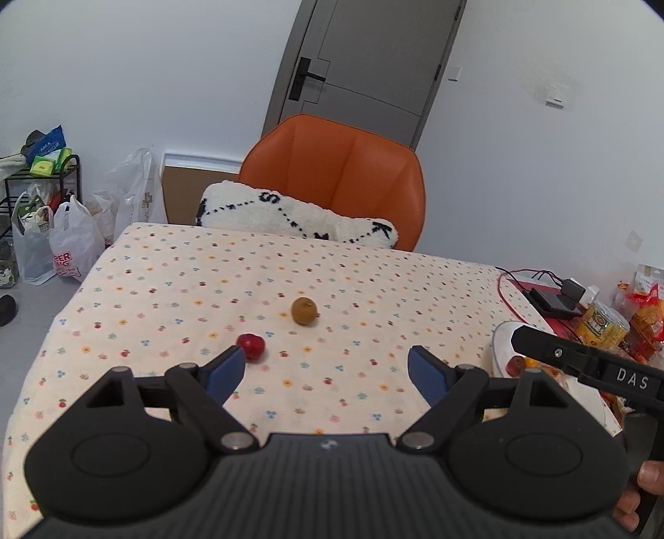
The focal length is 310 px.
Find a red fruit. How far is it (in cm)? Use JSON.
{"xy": [251, 345], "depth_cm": 24.2}
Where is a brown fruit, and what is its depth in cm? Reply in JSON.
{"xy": [303, 311], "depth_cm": 30.0}
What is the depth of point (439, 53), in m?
1.348
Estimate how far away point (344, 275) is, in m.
0.412
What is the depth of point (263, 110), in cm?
136.0
